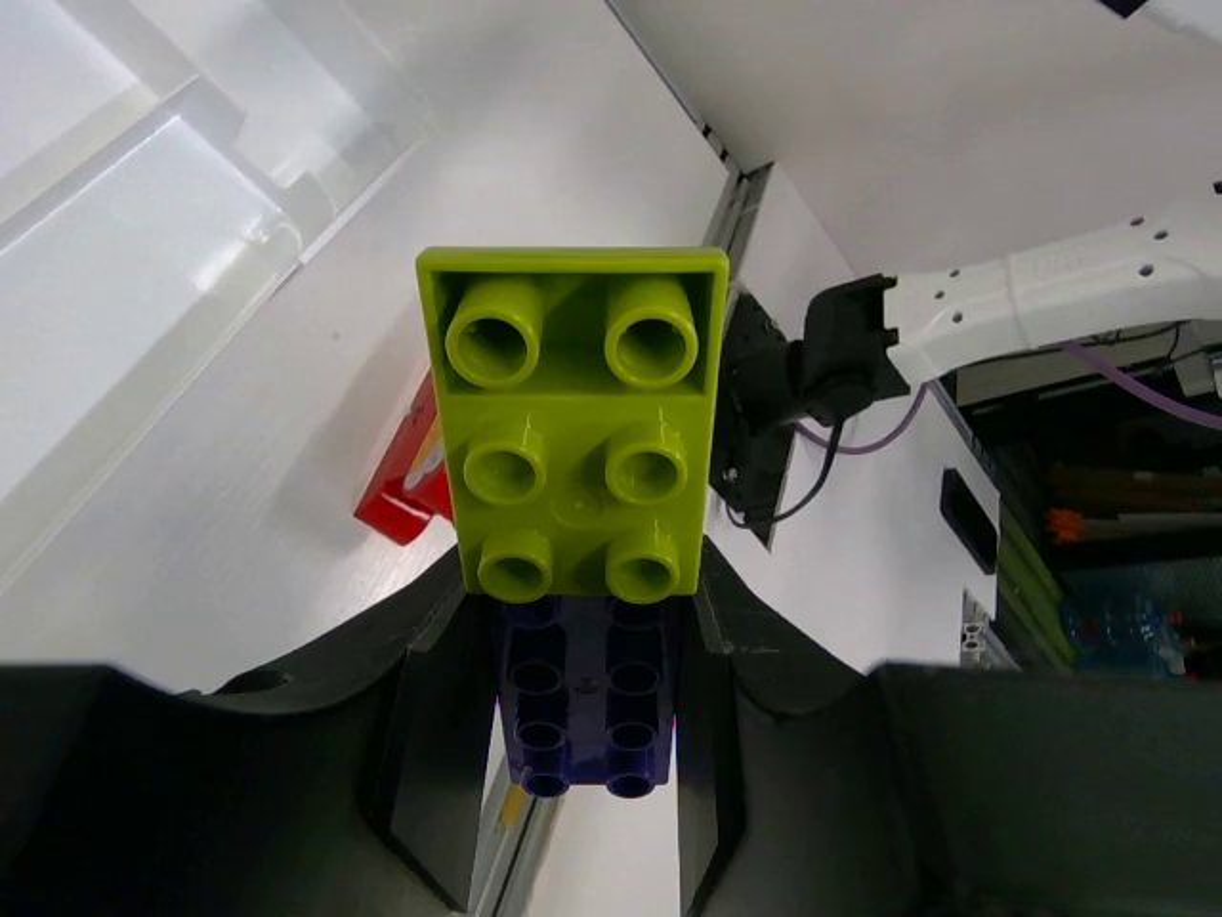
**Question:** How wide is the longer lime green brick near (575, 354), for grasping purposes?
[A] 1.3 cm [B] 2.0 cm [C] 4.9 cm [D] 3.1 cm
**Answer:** D

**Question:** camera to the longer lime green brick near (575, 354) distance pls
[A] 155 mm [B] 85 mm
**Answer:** B

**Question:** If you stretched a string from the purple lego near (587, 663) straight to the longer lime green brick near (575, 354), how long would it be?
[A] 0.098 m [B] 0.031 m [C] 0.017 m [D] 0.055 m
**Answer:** D

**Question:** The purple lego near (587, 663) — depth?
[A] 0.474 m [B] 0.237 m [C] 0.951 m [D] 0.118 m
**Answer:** D

